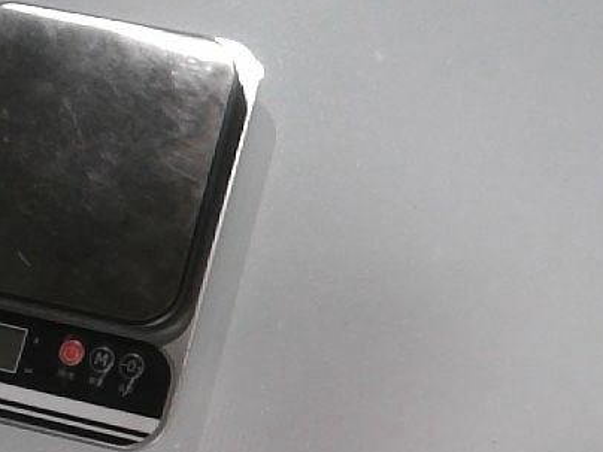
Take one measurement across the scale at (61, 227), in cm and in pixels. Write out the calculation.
True span ≈ 19.7 cm
Edges: (10, 422), (118, 22)
Span in pixels = √((118 - 10)² + (422 - 22)²) = 414 px
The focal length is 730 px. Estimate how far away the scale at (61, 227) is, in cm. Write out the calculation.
Distance from the camera = focal length · true span / span in pixels = 730 · 19.7 / 414 = 34.7 cm
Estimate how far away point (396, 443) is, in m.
0.35
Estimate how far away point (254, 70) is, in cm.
38.7
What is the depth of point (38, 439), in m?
0.36
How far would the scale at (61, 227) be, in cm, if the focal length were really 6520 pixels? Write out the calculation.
Distance from the camera = focal length · true span / span in pixels = 6520 · 19.7 / 414 = 310.3 cm
